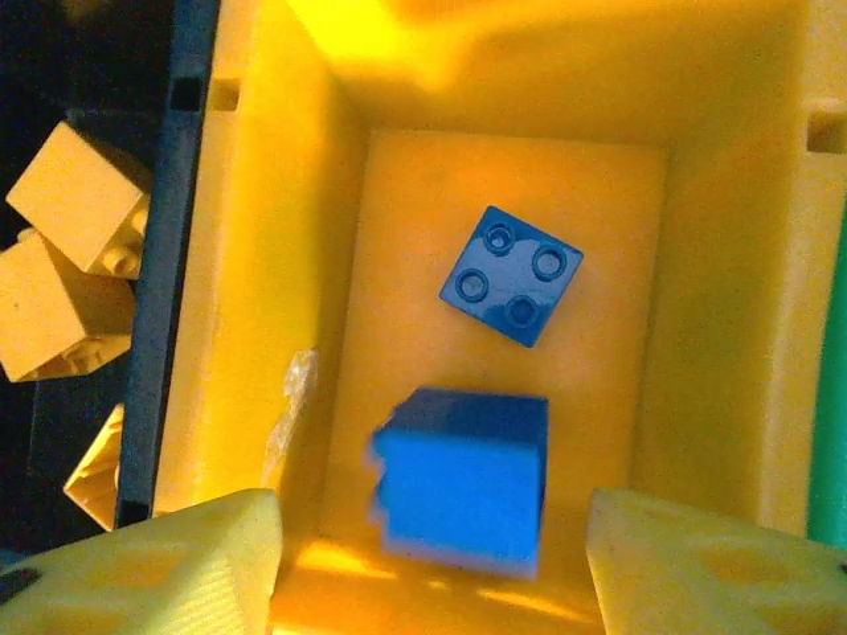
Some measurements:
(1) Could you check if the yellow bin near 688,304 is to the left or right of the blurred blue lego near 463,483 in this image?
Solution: Right.
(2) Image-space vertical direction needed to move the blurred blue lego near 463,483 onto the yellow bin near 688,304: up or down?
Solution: Up.
